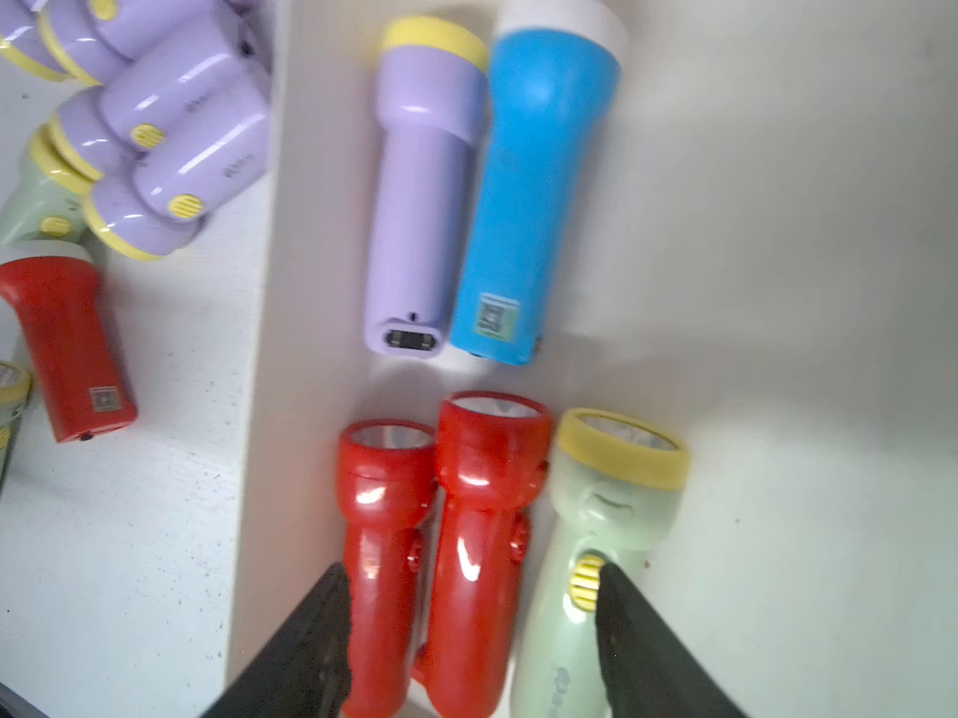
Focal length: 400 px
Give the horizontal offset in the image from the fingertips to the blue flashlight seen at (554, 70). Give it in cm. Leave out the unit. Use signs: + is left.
-2.5
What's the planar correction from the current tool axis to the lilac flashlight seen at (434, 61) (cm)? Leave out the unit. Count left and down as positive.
(+1.6, -11.2)
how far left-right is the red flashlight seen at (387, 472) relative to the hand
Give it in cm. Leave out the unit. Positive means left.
+3.5
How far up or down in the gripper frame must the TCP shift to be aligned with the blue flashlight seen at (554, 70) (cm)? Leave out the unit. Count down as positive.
-10.7
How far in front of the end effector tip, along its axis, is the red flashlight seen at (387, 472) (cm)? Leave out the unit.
5.9
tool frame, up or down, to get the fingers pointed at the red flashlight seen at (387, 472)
down
